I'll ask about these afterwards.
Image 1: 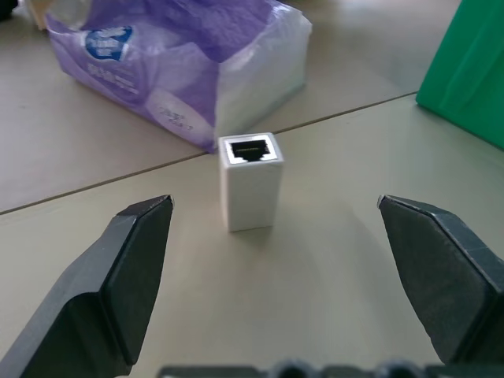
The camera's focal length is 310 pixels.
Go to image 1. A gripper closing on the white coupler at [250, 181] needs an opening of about 2.2 centimeters.
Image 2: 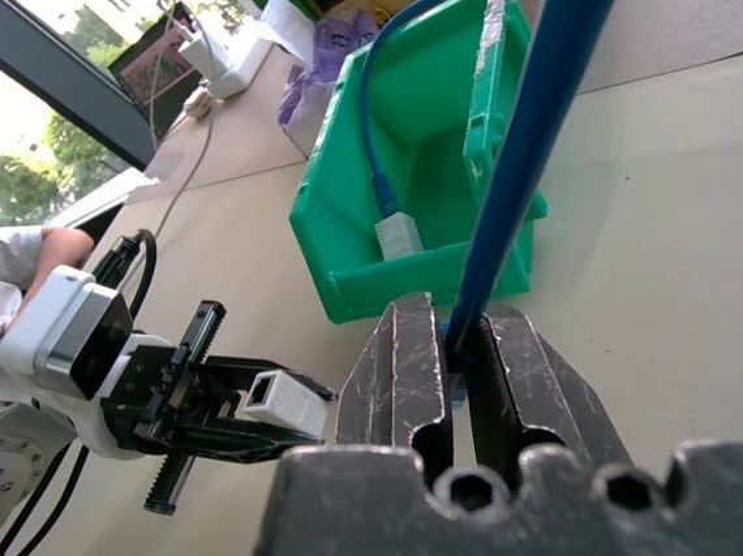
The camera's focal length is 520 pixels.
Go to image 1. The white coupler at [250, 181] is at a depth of 11.1 centimeters.
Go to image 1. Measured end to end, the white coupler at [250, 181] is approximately 3.7 centimeters.
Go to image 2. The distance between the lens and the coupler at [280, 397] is 22.7 centimeters.
